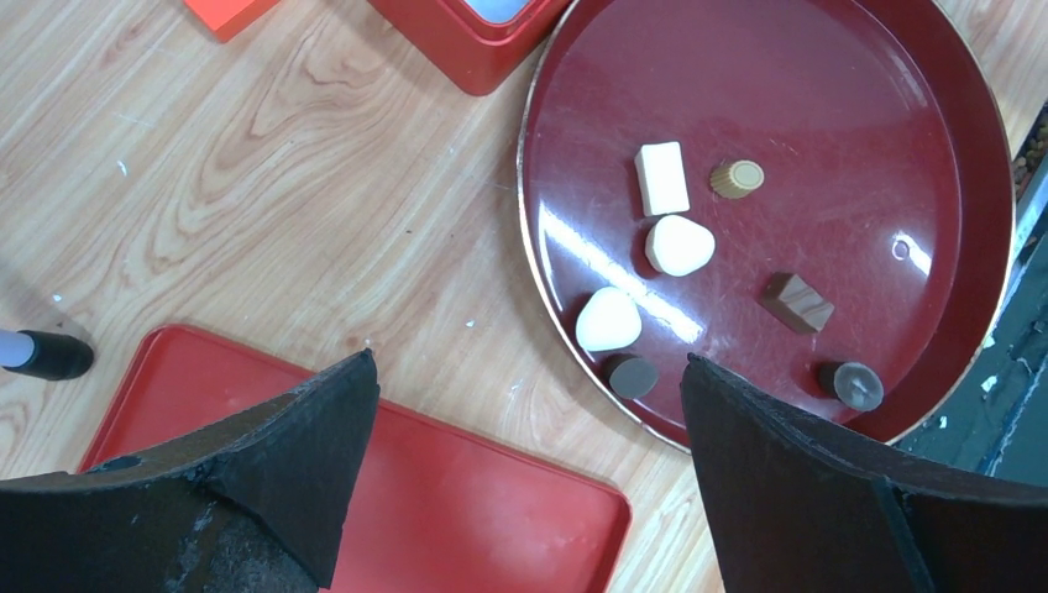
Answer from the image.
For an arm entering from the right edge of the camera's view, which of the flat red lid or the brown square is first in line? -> the brown square
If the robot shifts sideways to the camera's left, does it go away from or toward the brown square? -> away from
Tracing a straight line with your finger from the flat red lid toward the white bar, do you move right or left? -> right
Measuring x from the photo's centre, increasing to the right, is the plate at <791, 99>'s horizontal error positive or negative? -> positive
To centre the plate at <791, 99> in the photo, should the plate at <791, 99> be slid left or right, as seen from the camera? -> left
